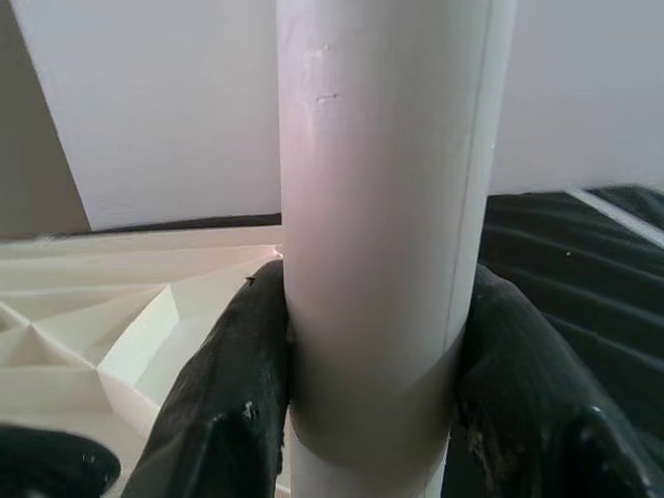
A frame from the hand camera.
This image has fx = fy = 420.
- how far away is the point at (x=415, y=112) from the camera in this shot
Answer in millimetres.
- The camera sees the point at (x=415, y=112) at a depth of 57mm.
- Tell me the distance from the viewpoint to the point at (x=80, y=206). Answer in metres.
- The point at (x=80, y=206) lies at roughly 0.642m from the camera.
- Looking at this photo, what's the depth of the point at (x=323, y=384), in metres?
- Relative to the camera, the point at (x=323, y=384) sits at a depth of 0.072m.
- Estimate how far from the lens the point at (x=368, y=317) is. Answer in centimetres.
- The distance from the camera to the point at (x=368, y=317) is 6.5cm.
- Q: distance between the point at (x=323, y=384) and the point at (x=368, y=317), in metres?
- In the real scene, the point at (x=323, y=384) and the point at (x=368, y=317) are separated by 0.016m, point to point.
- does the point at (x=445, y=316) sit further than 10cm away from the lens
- No.
